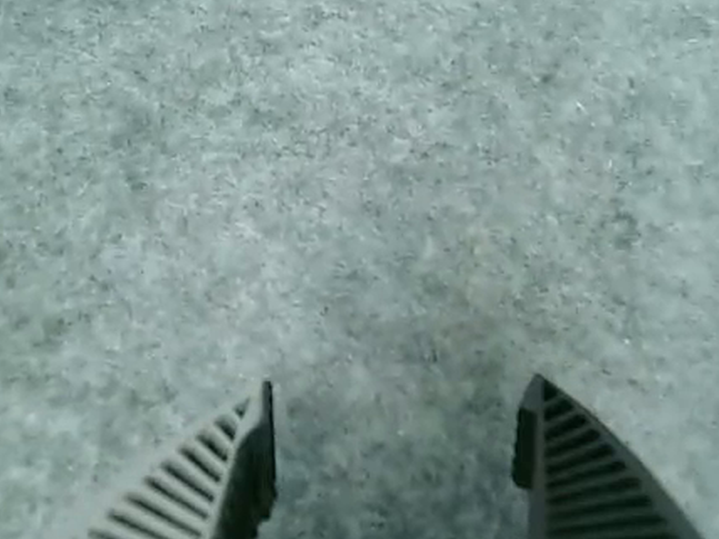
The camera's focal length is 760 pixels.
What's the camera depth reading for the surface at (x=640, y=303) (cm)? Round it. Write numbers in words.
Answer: Twenty centimetres
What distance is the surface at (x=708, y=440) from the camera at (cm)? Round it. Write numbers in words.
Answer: Nineteen centimetres
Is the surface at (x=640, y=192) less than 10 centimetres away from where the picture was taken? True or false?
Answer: False
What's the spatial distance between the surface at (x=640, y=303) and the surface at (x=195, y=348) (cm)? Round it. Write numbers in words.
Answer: Twelve centimetres
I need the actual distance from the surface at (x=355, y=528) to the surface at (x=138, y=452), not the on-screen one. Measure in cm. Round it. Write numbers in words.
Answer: Five centimetres
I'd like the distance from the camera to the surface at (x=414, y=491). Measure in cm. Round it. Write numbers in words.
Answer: Seventeen centimetres
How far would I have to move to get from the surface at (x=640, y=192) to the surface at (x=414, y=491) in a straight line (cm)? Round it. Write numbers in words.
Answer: Eleven centimetres
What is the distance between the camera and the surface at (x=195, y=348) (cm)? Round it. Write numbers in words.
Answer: Seventeen centimetres
